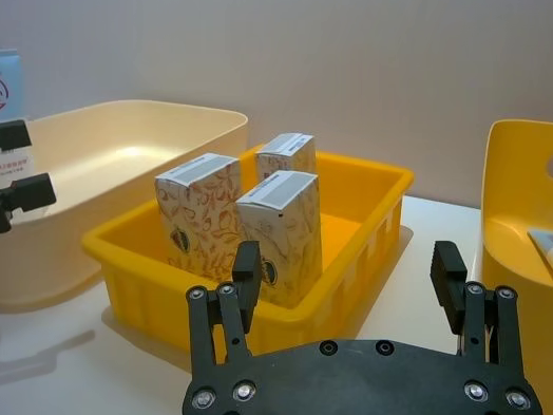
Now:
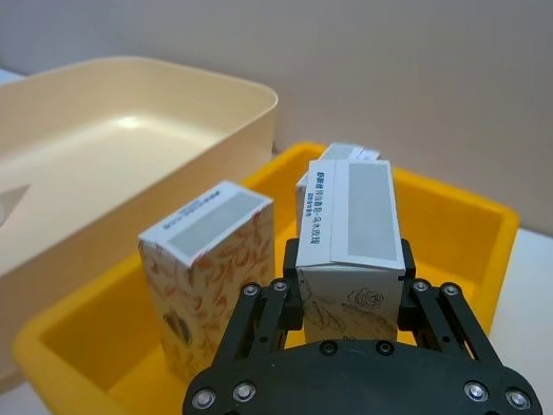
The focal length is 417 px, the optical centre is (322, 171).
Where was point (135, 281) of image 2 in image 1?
[151, 217]
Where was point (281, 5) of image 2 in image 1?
[246, 51]
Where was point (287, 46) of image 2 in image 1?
[253, 81]
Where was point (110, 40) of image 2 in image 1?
[114, 89]
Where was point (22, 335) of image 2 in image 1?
[86, 236]
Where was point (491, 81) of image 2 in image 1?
[398, 91]
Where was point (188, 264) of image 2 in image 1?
[186, 185]
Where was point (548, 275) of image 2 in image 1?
[452, 226]
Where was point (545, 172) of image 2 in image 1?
[446, 154]
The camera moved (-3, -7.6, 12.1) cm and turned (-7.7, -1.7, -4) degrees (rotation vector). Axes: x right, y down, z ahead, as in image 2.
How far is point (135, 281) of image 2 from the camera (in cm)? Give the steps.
Match in image 1: (151, 217)
Lens distortion: small
Corrected for the turn = (151, 217) rotated by (7.7, 1.7, 4) degrees = (165, 149)
Disparity in y = 149 - 281 = -132 px
Pixels from centre = 149 - 171 = -22 px
Depth = (focal length * move down - pixels from centre * move ahead) / disparity = (417 * (-7.6) - (-22) * 12.1) / (-132) = (-3169.2 - (-266.2)) / (-132) = -2903 / (-132) = 22.0 cm
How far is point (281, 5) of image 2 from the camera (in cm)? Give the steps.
Match in image 1: (246, 51)
Lens distortion: small
Corrected for the turn = (246, 51) rotated by (7.7, 1.7, 4) degrees = (266, -17)
Disparity in y = -17 - 5 = -22 px
Pixels from centre = -17 - 171 = -188 px
Depth = (focal length * move down - pixels from centre * move ahead) / disparity = (417 * (-7.6) - (-188) * 12.1) / (-22) = (-3169.2 - (-2274.8)) / (-22) = -894.4 / (-22) = 40.7 cm
